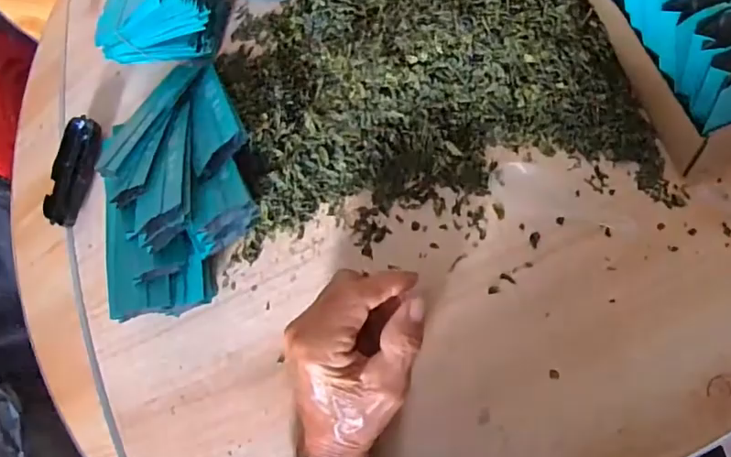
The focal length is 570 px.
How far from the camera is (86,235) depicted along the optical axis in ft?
1.788

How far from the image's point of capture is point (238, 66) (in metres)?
0.501

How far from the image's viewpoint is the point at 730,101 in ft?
0.830

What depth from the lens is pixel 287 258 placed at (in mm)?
453

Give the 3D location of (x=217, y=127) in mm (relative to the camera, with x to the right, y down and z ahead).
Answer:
(-127, -78, 454)

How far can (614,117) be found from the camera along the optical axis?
0.364 m

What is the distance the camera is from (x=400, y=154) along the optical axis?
1.384 feet

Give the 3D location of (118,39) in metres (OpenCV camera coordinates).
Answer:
(-0.250, -0.163, 0.485)

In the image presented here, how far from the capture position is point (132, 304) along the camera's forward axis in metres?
0.447

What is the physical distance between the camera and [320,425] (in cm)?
35.1

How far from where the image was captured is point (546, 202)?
1.269 ft

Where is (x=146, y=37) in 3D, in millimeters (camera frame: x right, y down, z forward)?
(-220, -165, 488)
